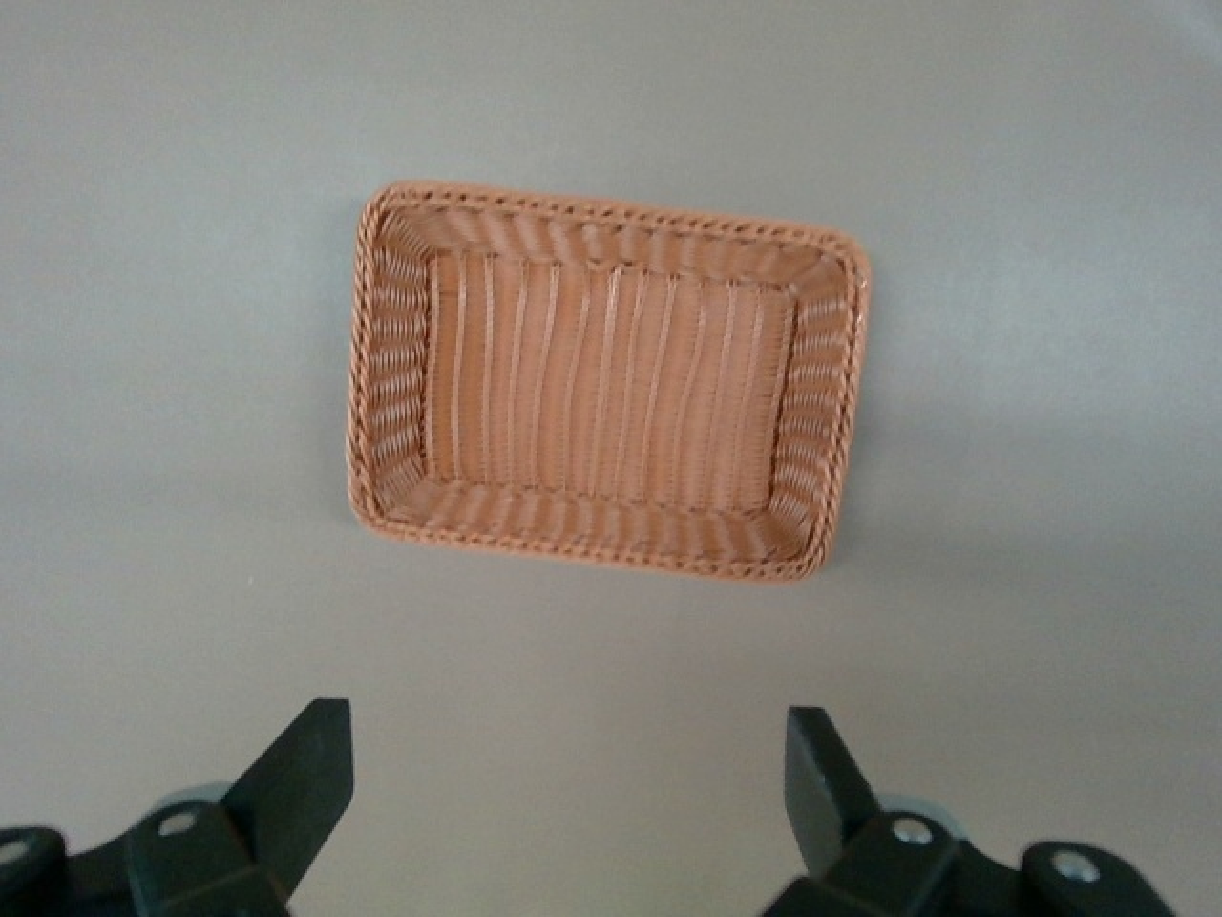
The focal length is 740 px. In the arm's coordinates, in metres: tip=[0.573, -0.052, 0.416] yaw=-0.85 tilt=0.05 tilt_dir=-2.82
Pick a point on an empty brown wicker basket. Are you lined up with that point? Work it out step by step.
Empty brown wicker basket: at (359, 386)
Spot straight below the gripper: (615, 473)
Offset right in the picture ≈ -0.175 m
Offset up in the picture ≈ 0.072 m
Picture right, in the arm's axes = (cos(yaw), sin(yaw)) = (cos(-0.85), sin(-0.85)) = (0.660, -0.751)
Picture up, in the arm's axes = (-sin(yaw), cos(yaw)) = (0.751, 0.660)
Move = offset right * picture right + offset up * picture up = -0.175 * (0.660, -0.751) + 0.072 * (0.751, 0.660) = (-0.061, 0.179) m
Goal = tip + move = (0.573, -0.052) + (-0.061, 0.179) = (0.512, 0.127) m
Distance to move = sqrt((-0.061)^2 + 0.179^2) = 0.189 m
Lined up (within 0.02 m)? 0.189 >= 0.02, so no
